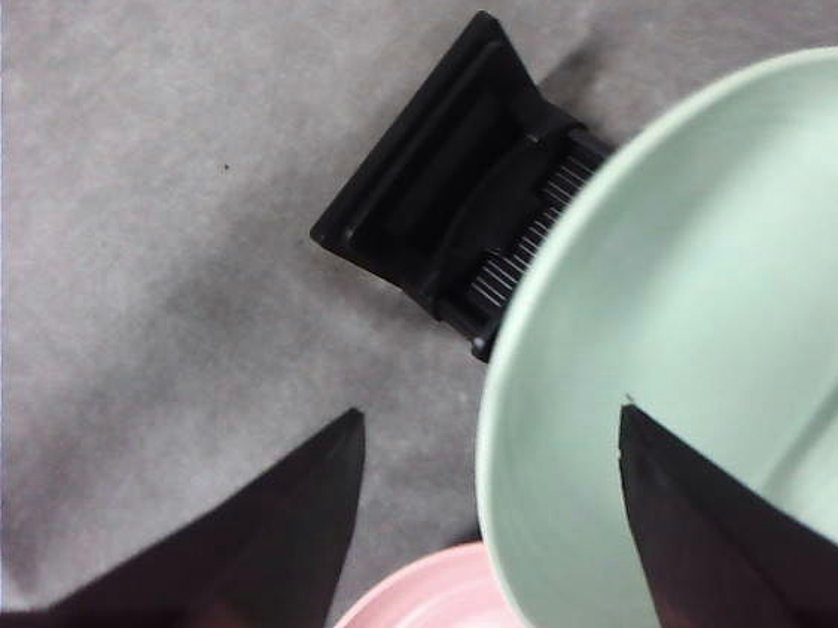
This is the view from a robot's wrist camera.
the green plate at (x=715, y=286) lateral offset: right 3 in
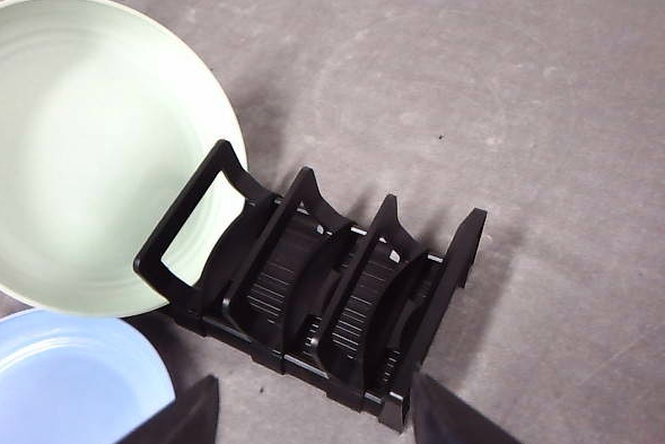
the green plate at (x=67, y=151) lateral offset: left 6 in
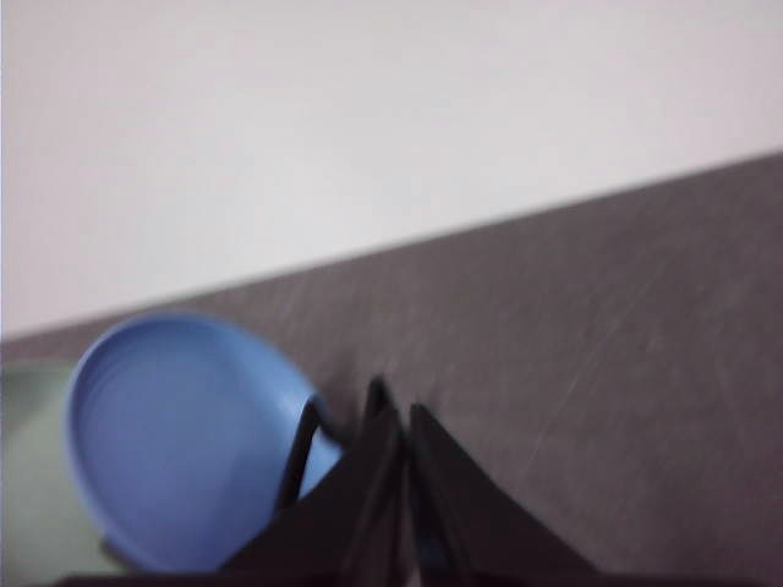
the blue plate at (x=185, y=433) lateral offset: left 6 in
